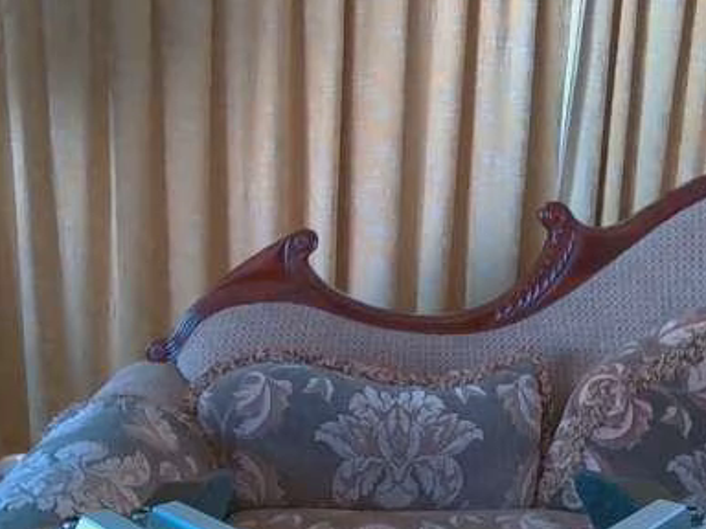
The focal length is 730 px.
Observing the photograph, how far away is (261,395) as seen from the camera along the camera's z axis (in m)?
1.35

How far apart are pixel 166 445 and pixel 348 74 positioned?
48.41 inches

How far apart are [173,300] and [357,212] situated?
62.0 centimetres

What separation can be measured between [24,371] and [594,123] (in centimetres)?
184.2

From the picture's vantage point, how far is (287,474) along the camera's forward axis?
133.1 centimetres

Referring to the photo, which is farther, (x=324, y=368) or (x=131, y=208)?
(x=131, y=208)

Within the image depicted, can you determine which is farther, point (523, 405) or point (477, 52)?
point (477, 52)

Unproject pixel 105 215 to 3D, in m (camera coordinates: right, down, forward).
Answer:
(-0.728, -0.141, 2.165)

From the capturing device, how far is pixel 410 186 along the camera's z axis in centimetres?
212.9

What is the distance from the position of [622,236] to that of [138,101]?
136.5 centimetres

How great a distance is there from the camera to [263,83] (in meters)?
2.09

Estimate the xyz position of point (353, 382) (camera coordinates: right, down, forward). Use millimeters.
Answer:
(2, 233, 1406)

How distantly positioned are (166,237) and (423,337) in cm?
94.6

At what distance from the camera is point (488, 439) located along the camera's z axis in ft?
4.50

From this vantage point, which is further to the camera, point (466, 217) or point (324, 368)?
point (466, 217)

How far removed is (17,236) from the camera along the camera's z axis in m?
2.14

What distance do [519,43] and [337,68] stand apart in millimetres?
511

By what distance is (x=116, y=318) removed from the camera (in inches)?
87.41

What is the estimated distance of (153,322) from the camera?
2.22m

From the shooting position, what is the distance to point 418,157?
211.9cm

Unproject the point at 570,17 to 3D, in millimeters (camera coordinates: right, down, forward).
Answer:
(607, -686, 2047)
